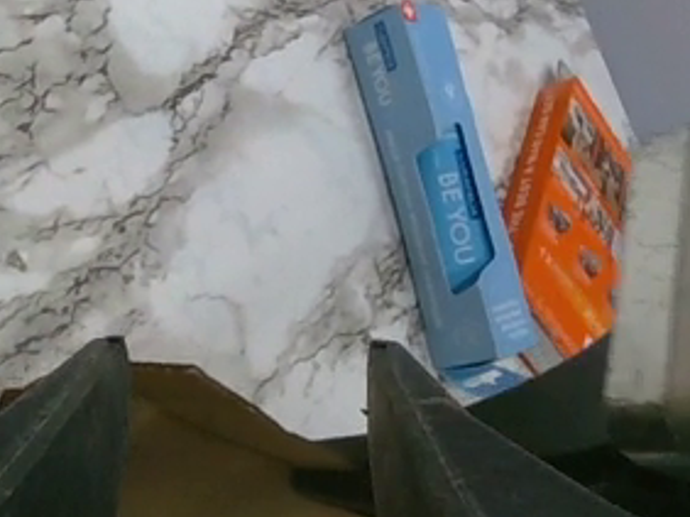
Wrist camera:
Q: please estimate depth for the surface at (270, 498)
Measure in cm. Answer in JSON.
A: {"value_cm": 24.5}
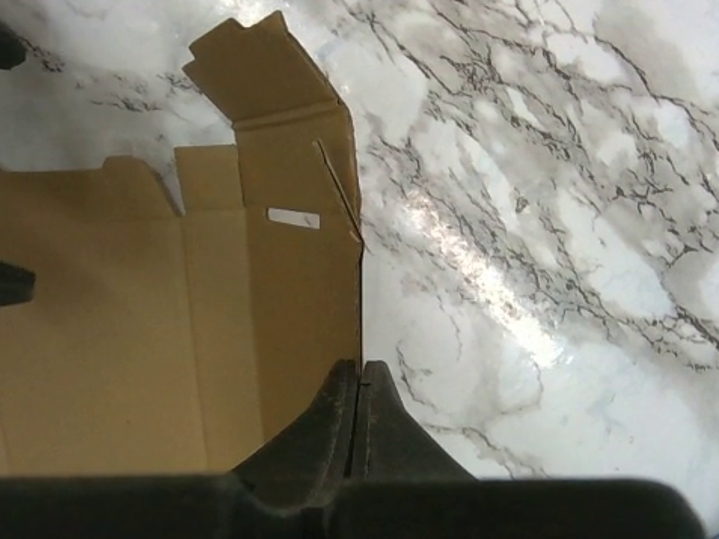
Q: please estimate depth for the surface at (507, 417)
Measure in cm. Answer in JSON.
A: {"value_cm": 25.7}
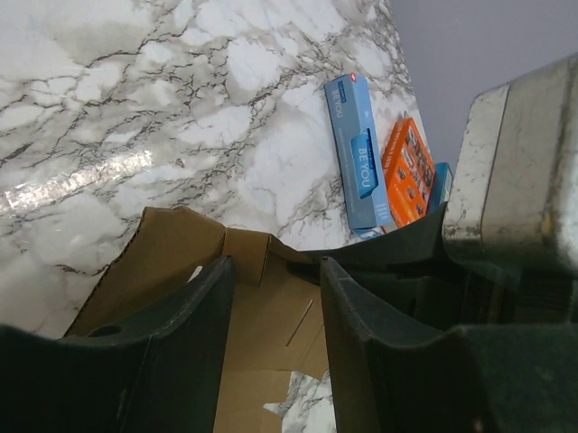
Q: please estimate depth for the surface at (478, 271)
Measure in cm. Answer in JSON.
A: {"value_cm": 7.6}
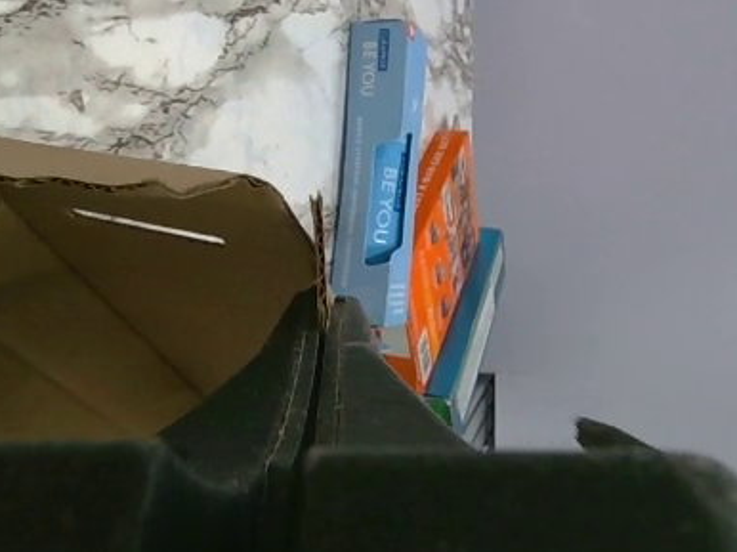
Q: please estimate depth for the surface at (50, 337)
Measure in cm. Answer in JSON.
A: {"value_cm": 19.8}
